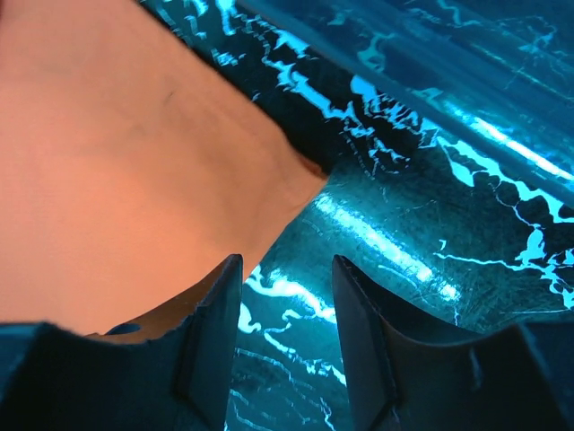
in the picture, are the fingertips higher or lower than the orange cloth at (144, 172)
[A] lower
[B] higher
A
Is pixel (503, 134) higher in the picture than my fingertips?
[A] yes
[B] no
A
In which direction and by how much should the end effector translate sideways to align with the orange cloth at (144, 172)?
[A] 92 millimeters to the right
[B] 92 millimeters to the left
B
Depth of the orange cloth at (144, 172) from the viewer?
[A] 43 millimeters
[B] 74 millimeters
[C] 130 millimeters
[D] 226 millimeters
D
